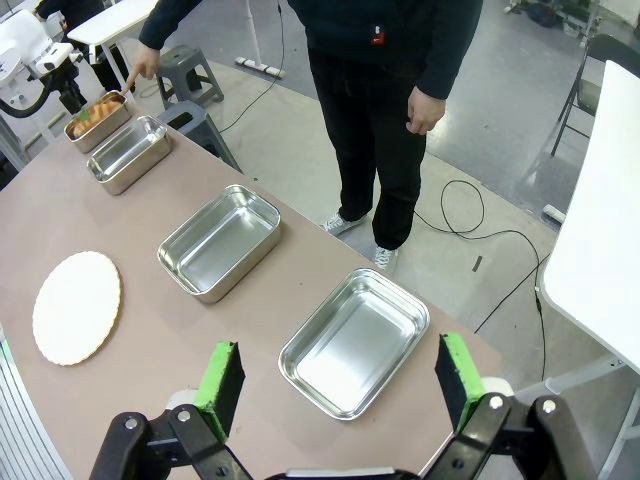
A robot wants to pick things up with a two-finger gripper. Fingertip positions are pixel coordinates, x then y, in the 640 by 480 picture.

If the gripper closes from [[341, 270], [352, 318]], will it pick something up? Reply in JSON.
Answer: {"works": true}

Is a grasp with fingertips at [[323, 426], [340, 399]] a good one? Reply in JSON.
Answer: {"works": true}

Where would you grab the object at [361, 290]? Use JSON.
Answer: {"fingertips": [[383, 364], [402, 377]]}

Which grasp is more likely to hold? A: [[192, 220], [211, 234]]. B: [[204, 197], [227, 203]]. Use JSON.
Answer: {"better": "A", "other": "finger_hits_object"}

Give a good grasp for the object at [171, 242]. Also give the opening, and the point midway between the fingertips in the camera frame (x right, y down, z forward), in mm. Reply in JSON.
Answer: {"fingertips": [[250, 220], [274, 198]], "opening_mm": 56, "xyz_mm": [-97, -63, 588]}

